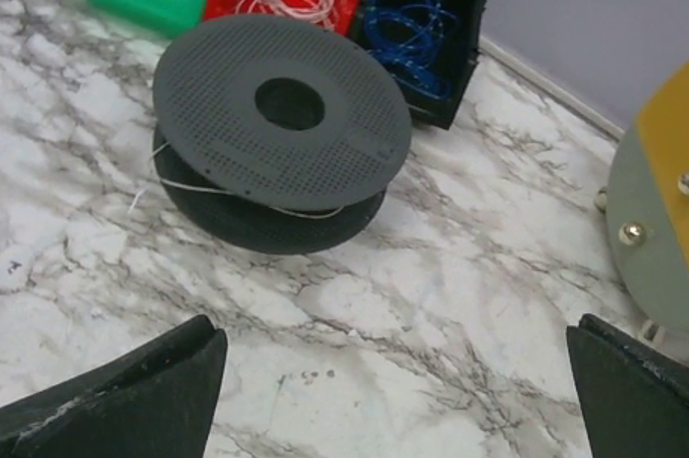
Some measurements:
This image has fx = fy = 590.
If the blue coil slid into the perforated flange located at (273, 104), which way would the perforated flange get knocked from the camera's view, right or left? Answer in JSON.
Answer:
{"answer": "left"}
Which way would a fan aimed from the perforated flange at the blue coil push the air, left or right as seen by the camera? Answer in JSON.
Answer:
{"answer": "right"}
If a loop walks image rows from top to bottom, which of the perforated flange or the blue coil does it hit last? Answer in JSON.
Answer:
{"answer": "the perforated flange"}
